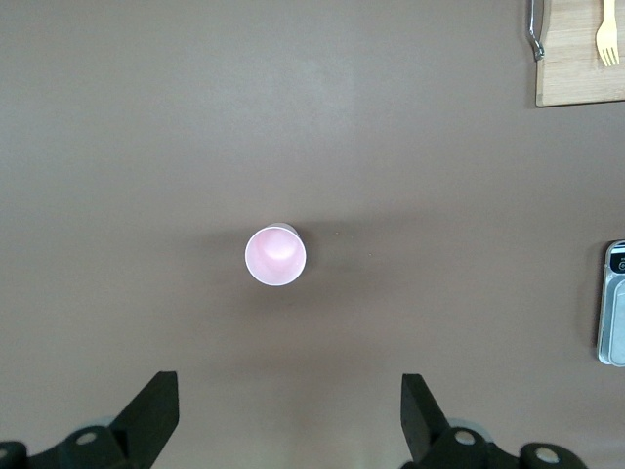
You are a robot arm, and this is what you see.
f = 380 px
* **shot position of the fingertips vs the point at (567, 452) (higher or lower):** higher
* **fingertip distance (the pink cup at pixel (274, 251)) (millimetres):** 386
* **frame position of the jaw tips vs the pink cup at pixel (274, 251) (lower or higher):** lower
